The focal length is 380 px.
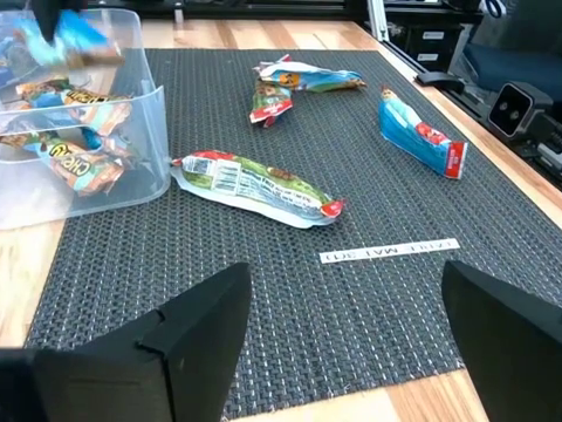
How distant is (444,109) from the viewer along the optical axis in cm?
43.4

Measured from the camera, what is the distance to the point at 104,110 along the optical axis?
0.748 feet

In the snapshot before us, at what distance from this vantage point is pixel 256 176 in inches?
11.06

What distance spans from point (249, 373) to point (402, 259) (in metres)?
0.126

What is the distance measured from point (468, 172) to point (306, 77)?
8.13 inches

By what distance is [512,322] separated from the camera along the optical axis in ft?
0.231

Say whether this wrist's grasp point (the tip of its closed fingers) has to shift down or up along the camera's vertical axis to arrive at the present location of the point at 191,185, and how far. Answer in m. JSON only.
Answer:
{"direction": "up", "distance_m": 0.039}

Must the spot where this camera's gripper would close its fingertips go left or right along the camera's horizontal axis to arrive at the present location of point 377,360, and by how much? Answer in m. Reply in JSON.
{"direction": "right", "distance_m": 0.032}

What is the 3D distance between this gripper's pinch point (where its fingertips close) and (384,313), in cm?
12.8

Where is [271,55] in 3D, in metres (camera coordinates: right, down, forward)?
(-0.013, -0.216, 0.533)

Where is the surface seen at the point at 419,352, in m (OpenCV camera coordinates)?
(0.077, 0.078, 0.203)

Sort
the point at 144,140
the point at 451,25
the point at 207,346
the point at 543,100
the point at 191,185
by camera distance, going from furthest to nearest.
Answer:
the point at 451,25, the point at 543,100, the point at 191,185, the point at 144,140, the point at 207,346

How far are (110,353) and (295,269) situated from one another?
0.620 feet

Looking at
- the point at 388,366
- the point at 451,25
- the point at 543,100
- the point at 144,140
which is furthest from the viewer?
the point at 451,25

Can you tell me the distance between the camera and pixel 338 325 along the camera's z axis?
0.215 meters

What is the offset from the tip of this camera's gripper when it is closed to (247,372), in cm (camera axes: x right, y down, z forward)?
(-3.7, 6.2, 8.5)

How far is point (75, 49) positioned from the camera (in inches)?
11.25

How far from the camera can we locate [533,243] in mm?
271

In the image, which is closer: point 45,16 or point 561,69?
point 45,16

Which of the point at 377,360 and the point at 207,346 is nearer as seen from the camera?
the point at 207,346

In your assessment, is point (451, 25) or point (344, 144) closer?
point (344, 144)

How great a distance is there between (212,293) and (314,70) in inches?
15.26

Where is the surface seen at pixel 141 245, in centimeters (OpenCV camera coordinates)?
(-9.1, 2.3, 25.7)

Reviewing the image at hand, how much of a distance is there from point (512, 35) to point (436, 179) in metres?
1.888

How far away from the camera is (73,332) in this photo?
20.8 cm

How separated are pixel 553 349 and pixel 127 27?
411 millimetres

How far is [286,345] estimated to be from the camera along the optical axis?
0.206m
